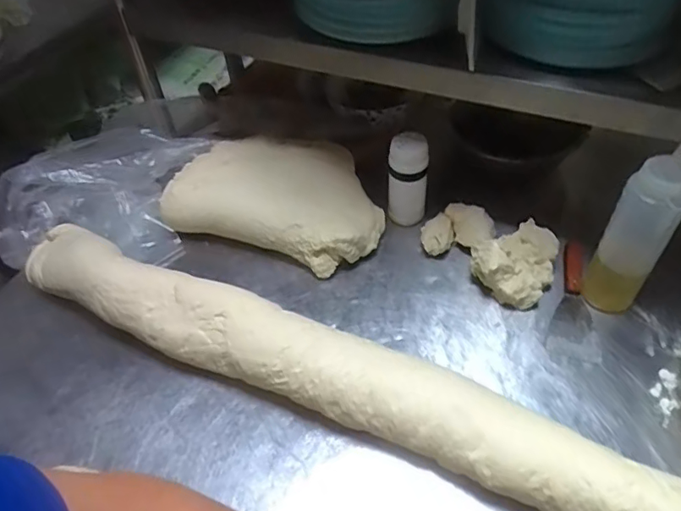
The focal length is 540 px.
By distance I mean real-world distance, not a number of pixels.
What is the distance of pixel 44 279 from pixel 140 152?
29.4cm

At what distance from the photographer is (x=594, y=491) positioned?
55.4 cm

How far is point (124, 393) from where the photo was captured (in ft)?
2.488

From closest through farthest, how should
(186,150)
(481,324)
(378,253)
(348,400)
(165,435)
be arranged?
(348,400) < (165,435) < (481,324) < (378,253) < (186,150)

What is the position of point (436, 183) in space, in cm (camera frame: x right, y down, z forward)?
(18.4, -14.0, 103.9)

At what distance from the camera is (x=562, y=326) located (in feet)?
2.568

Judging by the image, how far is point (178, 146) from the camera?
1035 mm

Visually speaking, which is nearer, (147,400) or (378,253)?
(147,400)

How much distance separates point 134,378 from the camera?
771mm

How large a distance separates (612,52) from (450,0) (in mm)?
225

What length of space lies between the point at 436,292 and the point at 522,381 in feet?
0.607

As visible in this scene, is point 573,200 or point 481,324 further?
point 573,200

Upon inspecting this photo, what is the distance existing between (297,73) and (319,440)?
0.702 m

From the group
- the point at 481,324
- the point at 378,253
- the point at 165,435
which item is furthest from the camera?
the point at 378,253

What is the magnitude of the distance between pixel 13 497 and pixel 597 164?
979 millimetres

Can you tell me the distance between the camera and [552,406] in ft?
2.320

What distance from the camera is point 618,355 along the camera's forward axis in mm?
745

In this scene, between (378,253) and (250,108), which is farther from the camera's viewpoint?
(250,108)

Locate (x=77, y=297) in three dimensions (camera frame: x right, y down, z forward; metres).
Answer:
(-0.401, 0.064, 0.822)

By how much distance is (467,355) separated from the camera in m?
0.765

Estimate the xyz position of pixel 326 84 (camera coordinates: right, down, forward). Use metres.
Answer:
(-0.027, -0.340, 1.069)

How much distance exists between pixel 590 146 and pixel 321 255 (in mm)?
525

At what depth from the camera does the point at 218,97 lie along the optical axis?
1.113m
